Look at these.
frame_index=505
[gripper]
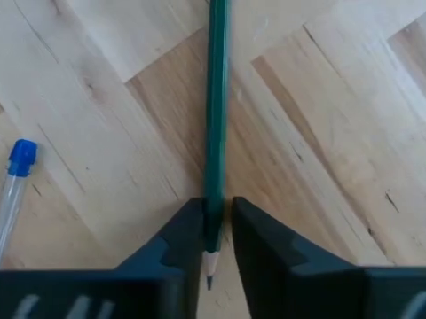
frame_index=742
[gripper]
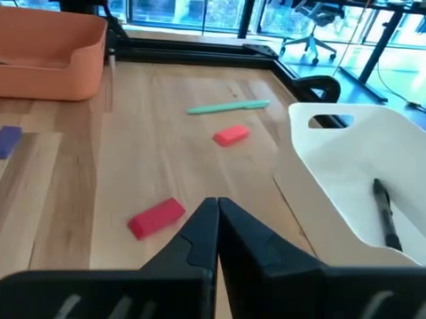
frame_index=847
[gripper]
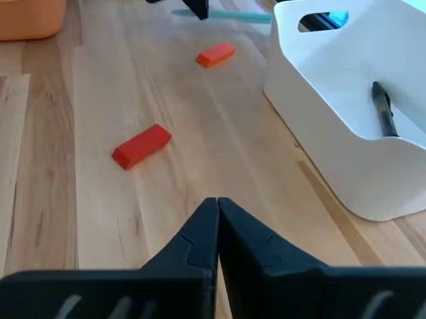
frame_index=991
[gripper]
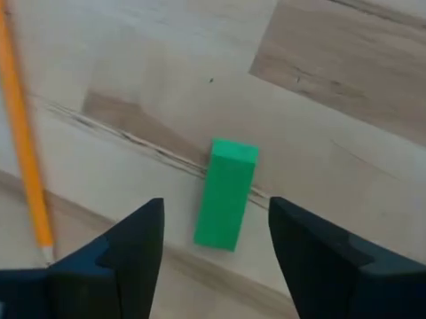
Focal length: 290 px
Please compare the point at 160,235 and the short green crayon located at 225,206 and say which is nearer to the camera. The point at 160,235.
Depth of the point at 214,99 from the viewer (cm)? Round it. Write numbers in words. Twelve centimetres.
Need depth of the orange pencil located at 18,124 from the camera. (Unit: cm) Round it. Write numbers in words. Thirteen centimetres.
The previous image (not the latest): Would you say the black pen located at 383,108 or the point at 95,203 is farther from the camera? The black pen located at 383,108.
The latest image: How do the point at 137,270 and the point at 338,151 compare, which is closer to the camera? The point at 137,270.
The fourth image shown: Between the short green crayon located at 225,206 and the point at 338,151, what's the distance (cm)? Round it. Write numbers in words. Five centimetres.
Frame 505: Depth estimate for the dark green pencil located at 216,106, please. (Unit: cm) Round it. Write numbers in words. Ten centimetres.
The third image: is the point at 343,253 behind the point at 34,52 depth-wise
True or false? False.
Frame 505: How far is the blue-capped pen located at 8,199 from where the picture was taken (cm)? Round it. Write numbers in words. Ten centimetres.
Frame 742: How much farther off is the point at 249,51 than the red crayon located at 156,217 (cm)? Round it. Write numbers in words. Thirty-six centimetres.
